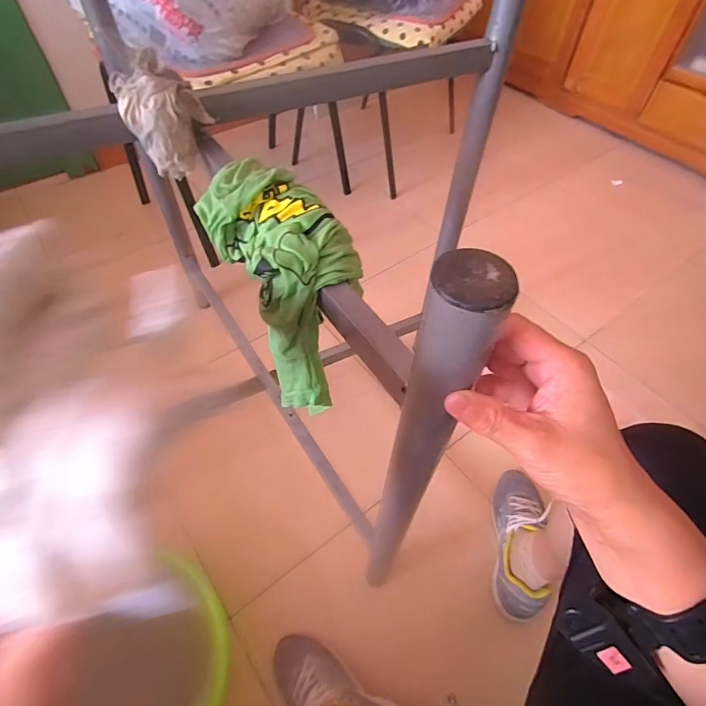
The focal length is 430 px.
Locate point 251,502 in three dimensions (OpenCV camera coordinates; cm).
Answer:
(-18.5, 27.1, 78.1)

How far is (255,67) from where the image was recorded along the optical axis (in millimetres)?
986

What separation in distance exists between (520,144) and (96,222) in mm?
1715

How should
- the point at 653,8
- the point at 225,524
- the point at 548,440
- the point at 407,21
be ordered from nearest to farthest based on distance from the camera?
the point at 548,440 → the point at 225,524 → the point at 407,21 → the point at 653,8

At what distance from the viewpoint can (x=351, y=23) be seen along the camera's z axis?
1172 millimetres

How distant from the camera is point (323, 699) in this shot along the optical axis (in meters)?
0.580

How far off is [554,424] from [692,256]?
4.800ft

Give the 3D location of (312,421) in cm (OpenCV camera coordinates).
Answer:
(-8.0, 13.7, 85.6)

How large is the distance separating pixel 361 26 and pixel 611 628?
1371mm

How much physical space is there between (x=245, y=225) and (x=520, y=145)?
1727mm

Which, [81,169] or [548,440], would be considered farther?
[81,169]

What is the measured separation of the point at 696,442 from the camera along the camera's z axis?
416mm

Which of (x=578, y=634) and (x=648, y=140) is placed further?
(x=648, y=140)

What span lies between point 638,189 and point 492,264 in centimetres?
168.8

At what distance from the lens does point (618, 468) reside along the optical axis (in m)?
0.228

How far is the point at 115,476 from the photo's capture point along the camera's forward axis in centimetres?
12.7

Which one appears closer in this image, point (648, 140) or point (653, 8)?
point (653, 8)

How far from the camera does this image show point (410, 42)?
1134mm

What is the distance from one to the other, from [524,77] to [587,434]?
218.9 cm

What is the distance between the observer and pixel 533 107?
1.878 meters

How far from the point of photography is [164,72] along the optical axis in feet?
1.347

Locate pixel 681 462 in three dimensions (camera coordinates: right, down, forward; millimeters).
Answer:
(324, 108, 425)

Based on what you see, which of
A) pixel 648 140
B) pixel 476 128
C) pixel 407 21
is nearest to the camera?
pixel 476 128
